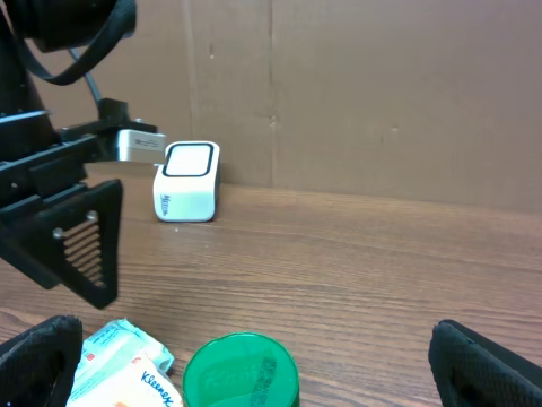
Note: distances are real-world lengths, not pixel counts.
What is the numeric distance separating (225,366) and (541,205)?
569mm

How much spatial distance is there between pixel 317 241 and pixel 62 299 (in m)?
0.312

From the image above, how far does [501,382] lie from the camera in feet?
0.228

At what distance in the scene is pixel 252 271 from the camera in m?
0.430

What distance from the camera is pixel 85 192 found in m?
0.207

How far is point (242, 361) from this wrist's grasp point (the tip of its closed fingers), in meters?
0.133

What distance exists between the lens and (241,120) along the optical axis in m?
0.626

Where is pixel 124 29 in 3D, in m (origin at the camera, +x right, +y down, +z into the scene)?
(-0.093, -0.111, 0.228)

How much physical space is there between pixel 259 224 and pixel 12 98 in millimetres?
375

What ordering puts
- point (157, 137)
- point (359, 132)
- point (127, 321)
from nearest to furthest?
point (157, 137) < point (127, 321) < point (359, 132)

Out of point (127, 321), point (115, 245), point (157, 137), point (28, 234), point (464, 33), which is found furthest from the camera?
point (464, 33)

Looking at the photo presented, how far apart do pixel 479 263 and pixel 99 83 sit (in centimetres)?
67.7

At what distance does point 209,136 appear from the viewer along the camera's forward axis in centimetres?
65.3

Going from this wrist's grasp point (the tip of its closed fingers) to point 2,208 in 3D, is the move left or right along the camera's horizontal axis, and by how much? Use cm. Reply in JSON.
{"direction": "left", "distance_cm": 13.0}

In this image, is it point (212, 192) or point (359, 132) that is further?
point (359, 132)

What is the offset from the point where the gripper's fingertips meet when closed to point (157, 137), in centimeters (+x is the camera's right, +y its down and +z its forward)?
(-8.2, -8.4, 17.8)

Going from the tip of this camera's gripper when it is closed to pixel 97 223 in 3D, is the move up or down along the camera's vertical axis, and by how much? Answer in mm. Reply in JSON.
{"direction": "up", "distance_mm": 22}

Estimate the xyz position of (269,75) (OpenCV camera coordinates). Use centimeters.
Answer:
(-0.3, -20.5, 58.4)

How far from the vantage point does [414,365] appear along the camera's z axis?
1.026 feet

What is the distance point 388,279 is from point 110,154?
32.0 centimetres

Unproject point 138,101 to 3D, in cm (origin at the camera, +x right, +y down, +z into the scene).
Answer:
(-24.4, -18.8, 66.0)

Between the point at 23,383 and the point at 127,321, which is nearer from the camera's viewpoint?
the point at 23,383

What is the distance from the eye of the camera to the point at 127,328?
1.036ft

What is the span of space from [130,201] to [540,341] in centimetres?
56.6

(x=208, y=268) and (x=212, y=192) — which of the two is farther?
(x=212, y=192)

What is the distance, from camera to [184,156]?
567 mm

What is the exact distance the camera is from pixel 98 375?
272mm
